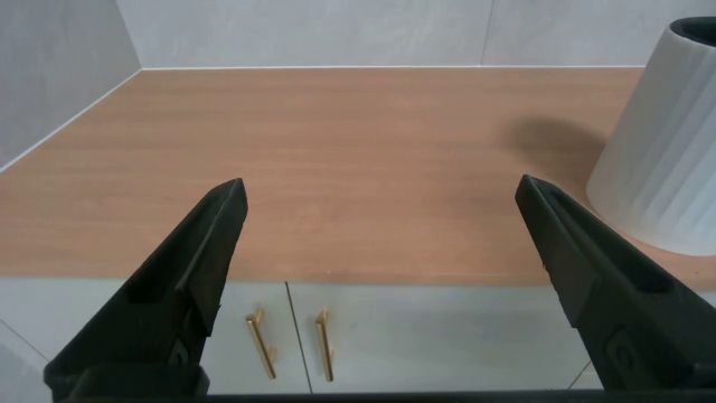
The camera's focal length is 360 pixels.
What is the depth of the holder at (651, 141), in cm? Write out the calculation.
True size ≈ 19.9 cm
Opposite edges: (651, 54), (651, 244)
Apparent size = 244 - 54 = 190 px
Depth = focal length * true size / apparent size = 360 * 19.9 / 190 = 37.7 cm
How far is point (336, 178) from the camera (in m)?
0.495
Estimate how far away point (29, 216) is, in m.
0.439
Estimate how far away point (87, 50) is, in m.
0.692
